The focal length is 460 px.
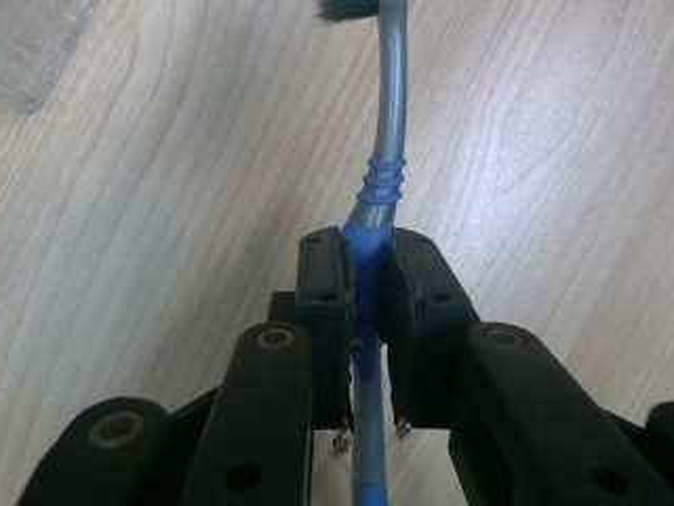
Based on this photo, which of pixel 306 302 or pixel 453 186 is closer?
pixel 306 302

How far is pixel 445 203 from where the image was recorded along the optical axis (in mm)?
151

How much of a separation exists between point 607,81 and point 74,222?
180 millimetres

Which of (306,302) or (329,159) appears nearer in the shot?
(306,302)

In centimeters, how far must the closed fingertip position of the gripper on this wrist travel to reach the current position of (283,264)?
4.2

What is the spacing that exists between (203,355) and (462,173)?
0.339 feet

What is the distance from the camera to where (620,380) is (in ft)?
0.518

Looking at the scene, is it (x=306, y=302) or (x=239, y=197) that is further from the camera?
(x=239, y=197)

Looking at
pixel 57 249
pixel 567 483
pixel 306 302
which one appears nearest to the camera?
pixel 567 483

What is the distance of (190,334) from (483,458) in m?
0.104

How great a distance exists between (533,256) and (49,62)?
0.164 metres

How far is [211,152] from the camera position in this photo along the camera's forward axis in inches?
5.69

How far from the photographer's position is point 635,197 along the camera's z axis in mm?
156

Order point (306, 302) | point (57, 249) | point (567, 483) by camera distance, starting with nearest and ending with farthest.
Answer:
1. point (567, 483)
2. point (306, 302)
3. point (57, 249)

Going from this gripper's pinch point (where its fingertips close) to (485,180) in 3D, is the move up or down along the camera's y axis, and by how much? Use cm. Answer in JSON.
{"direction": "up", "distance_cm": 3.0}

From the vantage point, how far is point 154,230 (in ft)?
0.473

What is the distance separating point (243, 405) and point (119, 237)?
4.14 inches

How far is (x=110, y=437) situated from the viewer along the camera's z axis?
0.186 ft

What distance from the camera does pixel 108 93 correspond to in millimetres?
141

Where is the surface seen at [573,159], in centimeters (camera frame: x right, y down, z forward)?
(7.8, -3.1, 15.4)

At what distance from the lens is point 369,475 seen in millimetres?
96

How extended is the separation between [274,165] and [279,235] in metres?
0.022

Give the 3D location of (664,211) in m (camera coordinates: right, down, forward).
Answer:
(0.110, -0.014, 0.157)

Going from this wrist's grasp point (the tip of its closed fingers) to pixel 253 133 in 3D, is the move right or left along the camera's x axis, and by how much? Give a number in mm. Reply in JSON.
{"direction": "left", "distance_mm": 33}

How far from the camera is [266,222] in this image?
0.147m

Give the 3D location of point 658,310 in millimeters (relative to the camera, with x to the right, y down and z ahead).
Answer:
(108, 20, 158)

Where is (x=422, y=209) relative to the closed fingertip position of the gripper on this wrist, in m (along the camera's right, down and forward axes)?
(0.022, -0.021, 0.038)
